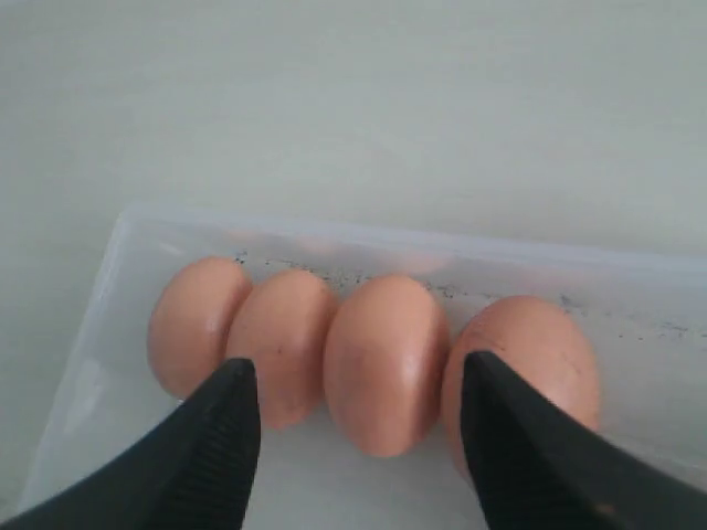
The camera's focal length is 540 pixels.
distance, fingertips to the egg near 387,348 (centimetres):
4.5
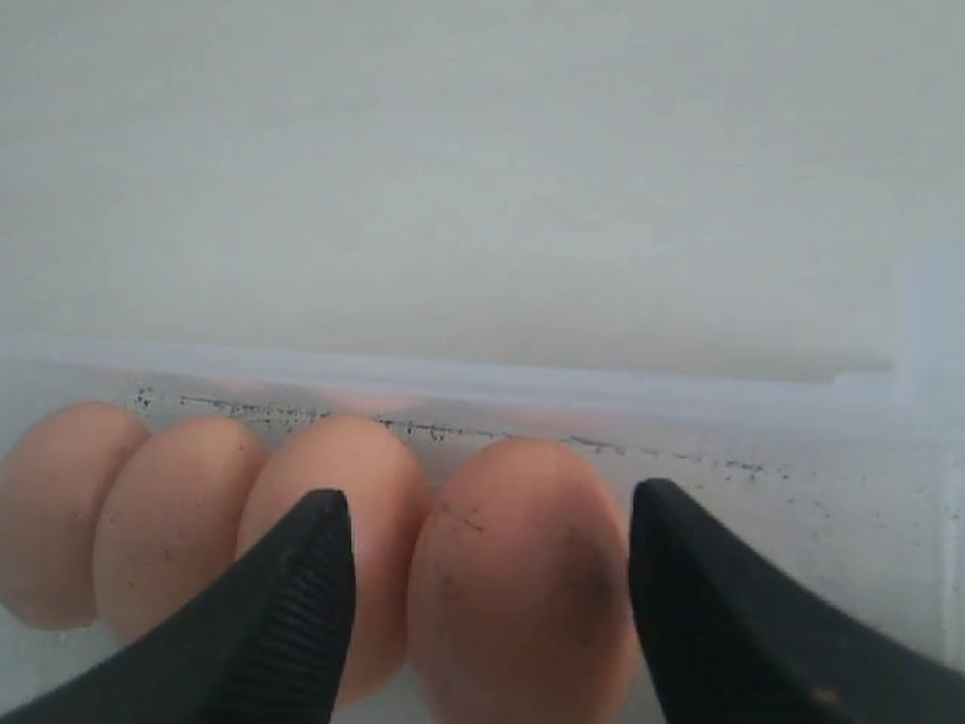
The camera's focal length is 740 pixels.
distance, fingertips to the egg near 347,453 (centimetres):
4.0
